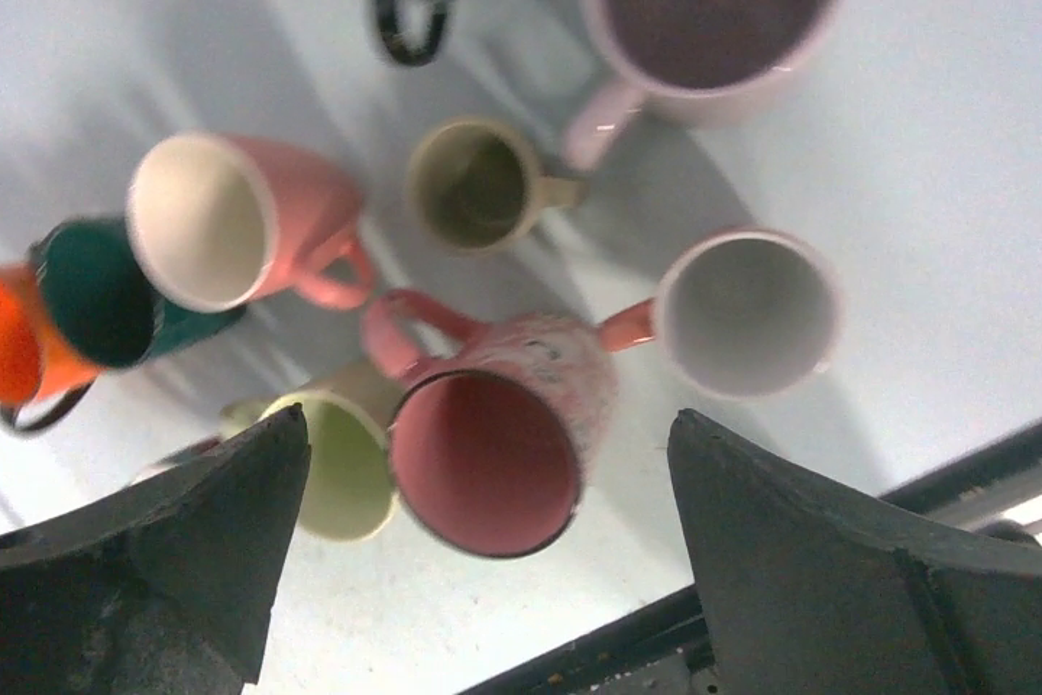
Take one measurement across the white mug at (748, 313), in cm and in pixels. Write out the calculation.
True size ≈ 6.8 cm
Edges: (662, 276), (832, 350)
Size in the image = √((832 - 662)² + (350 - 276)²) = 185 px
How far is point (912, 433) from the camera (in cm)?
31.5
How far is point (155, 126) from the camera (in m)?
0.405
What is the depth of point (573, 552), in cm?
39.5
